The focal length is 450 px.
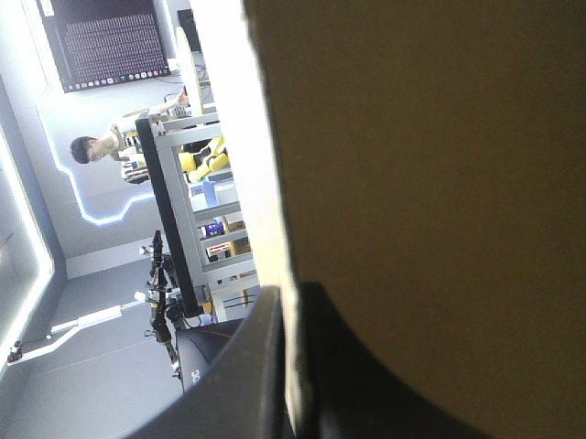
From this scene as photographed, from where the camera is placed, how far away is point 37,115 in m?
5.92

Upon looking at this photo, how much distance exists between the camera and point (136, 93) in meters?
6.25

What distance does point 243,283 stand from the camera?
2176mm

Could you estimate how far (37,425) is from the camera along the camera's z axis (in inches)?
166.80

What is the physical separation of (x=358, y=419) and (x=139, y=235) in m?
6.92

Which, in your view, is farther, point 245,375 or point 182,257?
point 182,257

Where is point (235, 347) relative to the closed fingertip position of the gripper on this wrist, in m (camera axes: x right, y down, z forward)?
(-0.012, -0.003, -0.035)

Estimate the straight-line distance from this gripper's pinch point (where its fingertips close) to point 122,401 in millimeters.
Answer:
4904

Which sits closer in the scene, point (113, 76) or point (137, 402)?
point (137, 402)

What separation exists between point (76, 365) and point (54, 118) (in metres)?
3.18

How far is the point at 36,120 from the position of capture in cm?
593.0

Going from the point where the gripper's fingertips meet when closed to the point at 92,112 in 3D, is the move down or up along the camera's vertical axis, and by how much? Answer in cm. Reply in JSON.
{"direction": "up", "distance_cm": 116.4}

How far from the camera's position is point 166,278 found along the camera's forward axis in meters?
2.25

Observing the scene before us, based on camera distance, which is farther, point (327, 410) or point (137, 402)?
point (137, 402)

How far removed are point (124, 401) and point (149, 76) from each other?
409.4 cm

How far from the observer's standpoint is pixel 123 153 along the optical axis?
3.22m

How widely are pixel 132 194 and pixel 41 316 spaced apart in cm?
190.8

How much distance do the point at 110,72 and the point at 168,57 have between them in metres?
0.80

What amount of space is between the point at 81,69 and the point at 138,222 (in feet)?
7.19

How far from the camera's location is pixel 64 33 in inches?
231.62

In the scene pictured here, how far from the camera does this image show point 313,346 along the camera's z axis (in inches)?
3.41

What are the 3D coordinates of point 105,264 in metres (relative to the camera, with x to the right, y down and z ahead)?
(-2.607, 0.971, 6.467)

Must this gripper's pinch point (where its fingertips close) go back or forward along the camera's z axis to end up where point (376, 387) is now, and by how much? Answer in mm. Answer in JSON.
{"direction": "back", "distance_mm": 49}

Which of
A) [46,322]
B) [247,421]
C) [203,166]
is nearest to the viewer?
[247,421]

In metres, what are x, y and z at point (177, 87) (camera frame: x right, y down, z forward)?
(-1.572, -1.534, 6.363)

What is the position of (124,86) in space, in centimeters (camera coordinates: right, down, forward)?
(-223.9, -150.4, 620.5)

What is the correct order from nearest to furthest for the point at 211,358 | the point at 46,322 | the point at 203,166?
1. the point at 211,358
2. the point at 203,166
3. the point at 46,322
